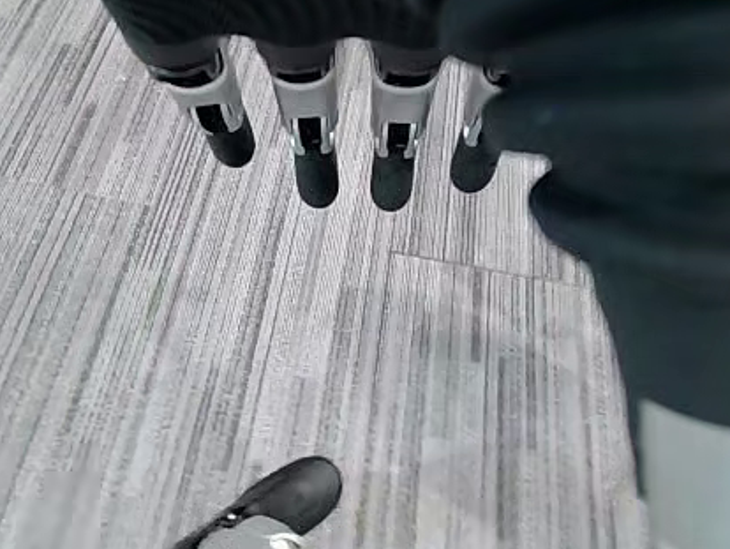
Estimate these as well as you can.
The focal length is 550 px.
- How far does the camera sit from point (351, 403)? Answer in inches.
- Approx. 22.1 in
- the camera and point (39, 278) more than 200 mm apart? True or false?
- True
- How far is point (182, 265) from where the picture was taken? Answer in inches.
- Approx. 23.7 in
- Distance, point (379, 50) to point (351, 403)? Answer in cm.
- Approx. 49.1 cm
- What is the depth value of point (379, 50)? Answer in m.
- Approx. 0.104 m
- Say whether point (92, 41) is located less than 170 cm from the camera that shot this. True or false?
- True
